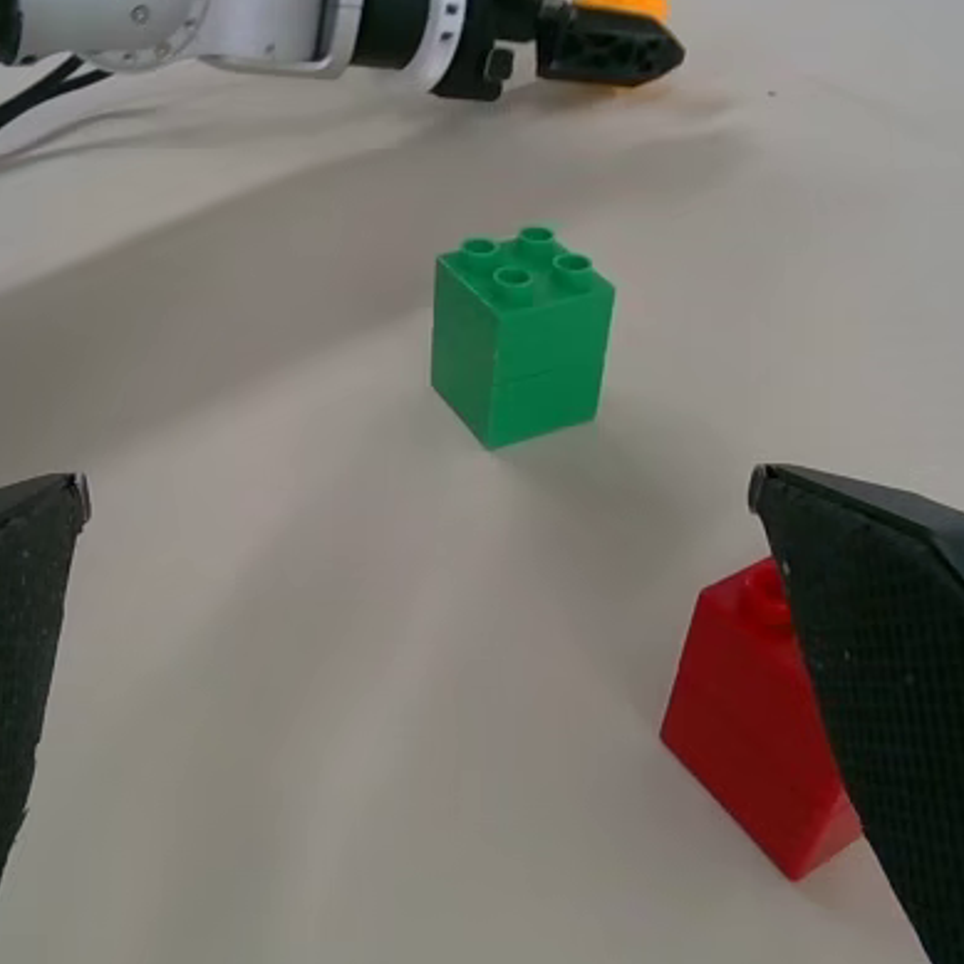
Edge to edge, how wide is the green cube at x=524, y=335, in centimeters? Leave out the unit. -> 4.4
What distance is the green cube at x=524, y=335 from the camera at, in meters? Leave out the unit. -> 0.227
